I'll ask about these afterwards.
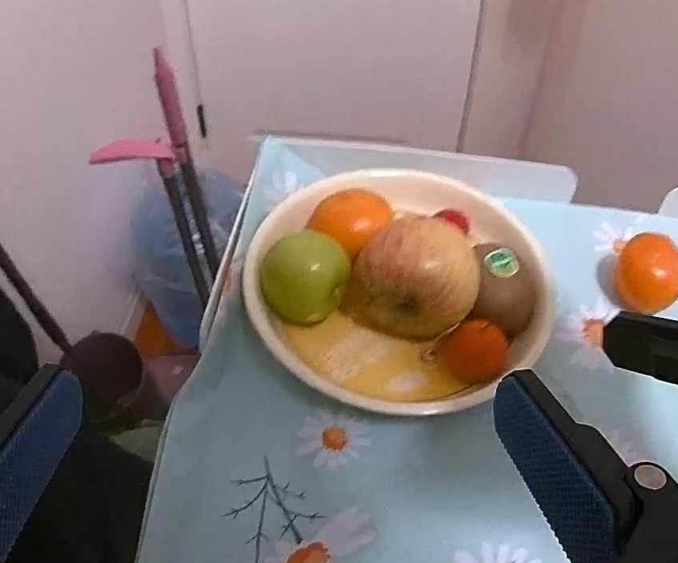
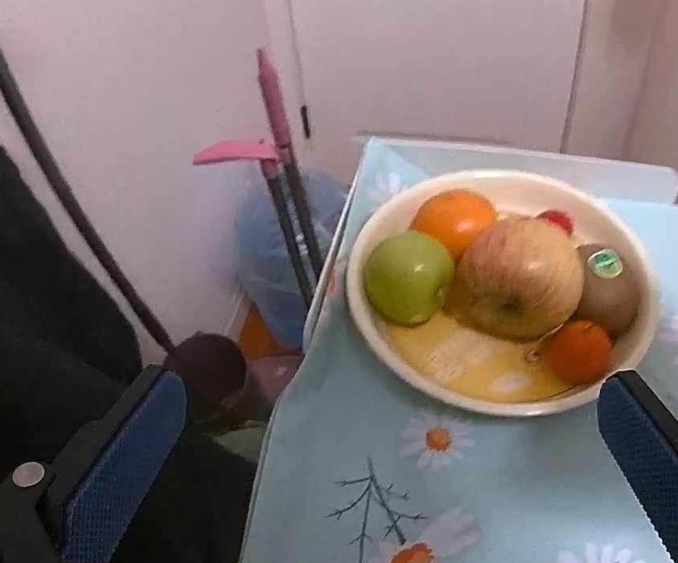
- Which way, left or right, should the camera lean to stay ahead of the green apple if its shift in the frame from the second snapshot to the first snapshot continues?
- left
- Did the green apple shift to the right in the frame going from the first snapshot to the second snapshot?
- yes
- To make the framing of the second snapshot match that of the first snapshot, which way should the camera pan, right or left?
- right
